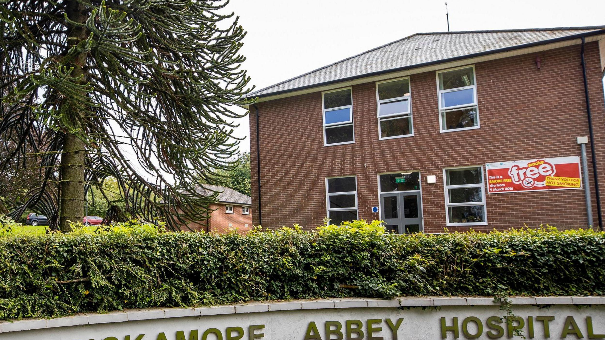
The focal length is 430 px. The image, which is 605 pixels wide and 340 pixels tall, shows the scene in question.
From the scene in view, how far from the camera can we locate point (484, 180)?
13446mm

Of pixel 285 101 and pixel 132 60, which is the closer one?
pixel 132 60

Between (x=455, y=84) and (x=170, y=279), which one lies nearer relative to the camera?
(x=170, y=279)

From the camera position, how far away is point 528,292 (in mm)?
6173

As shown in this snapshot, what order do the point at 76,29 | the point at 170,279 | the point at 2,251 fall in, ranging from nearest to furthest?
the point at 2,251 → the point at 170,279 → the point at 76,29

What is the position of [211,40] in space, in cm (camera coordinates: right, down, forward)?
(-195, -274, 894)

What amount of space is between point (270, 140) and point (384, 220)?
5084 mm

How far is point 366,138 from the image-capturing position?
15.0 m

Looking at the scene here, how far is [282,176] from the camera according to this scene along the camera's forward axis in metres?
15.9

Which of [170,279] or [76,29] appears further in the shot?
[76,29]

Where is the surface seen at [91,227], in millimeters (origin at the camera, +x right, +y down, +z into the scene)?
(-2777, 760, 5303)

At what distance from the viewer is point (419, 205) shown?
1408 cm

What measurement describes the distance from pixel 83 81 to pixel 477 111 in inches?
440

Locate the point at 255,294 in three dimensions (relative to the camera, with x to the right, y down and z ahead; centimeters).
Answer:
(-62, 159, 543)

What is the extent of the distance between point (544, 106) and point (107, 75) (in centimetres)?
1167

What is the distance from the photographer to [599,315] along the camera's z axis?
6035 mm

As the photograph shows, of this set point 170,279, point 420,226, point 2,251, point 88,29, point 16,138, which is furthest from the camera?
point 420,226

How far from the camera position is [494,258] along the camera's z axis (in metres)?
6.18

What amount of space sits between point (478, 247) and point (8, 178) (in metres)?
11.5

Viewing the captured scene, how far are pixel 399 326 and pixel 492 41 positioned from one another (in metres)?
11.7

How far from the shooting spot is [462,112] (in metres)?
14.1

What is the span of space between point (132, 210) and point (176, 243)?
14.2ft

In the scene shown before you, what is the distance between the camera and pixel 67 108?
680 cm
